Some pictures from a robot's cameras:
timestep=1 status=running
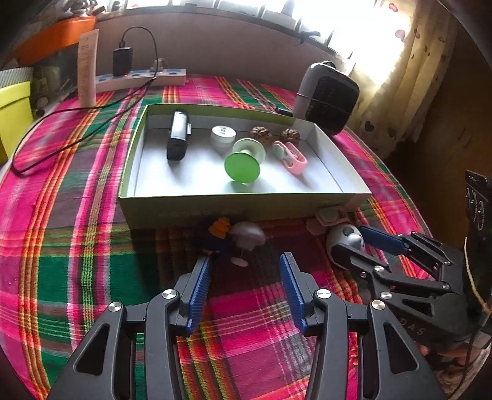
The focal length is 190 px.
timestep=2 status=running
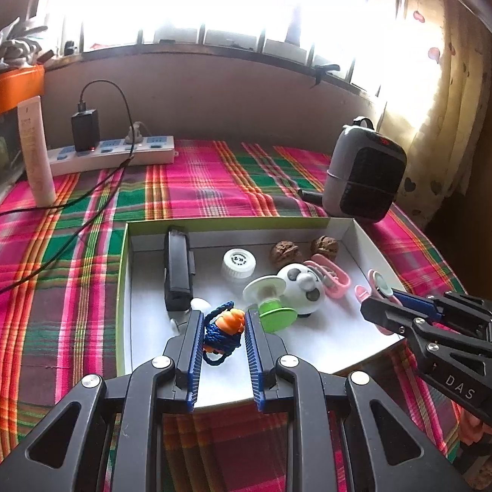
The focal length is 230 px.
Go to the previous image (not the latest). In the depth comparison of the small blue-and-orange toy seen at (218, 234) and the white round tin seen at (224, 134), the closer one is the small blue-and-orange toy.
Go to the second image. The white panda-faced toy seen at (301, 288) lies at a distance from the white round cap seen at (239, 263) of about 5 centimetres.
